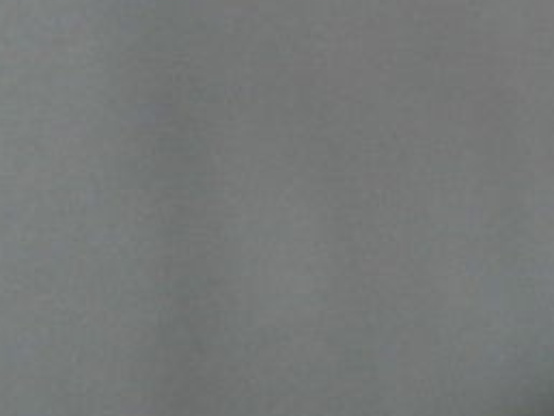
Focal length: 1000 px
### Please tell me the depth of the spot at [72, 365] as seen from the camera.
16 cm

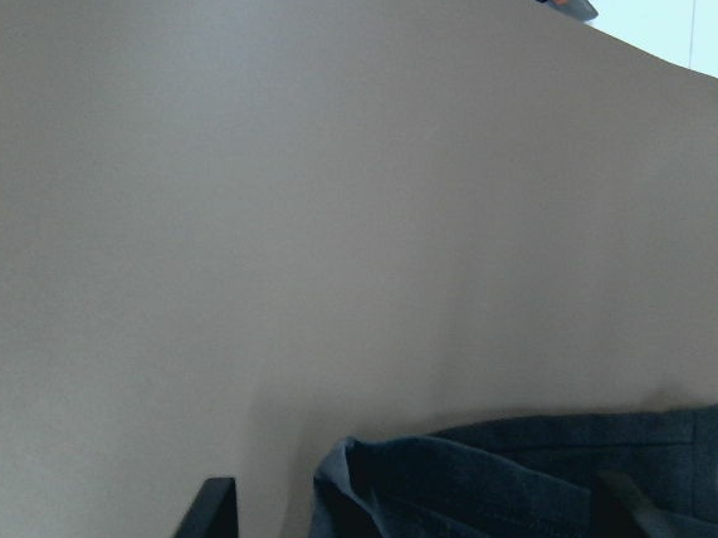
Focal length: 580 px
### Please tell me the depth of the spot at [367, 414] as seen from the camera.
22 cm

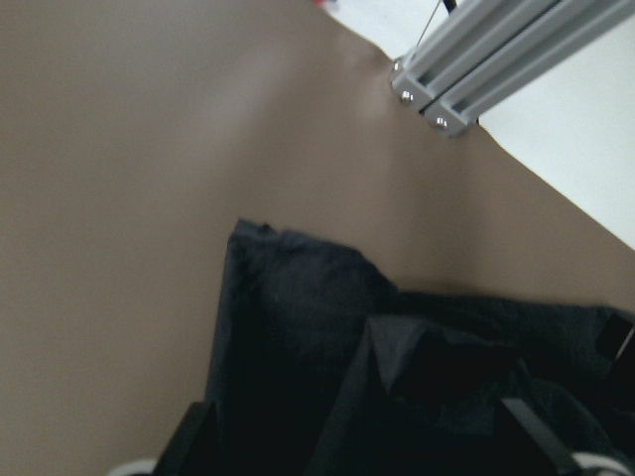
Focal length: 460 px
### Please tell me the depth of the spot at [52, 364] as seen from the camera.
23 cm

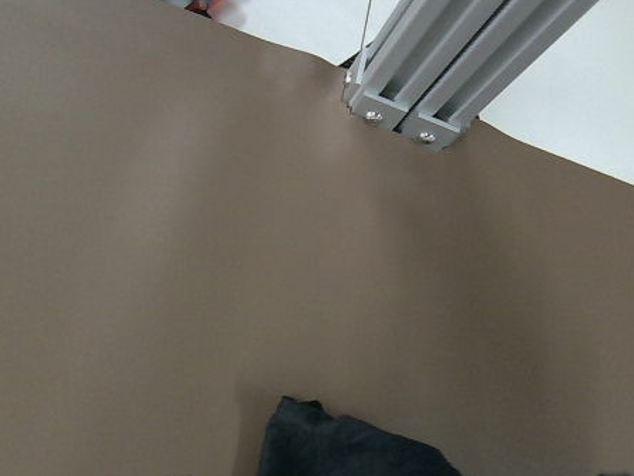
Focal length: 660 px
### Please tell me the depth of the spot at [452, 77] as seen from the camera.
32 cm

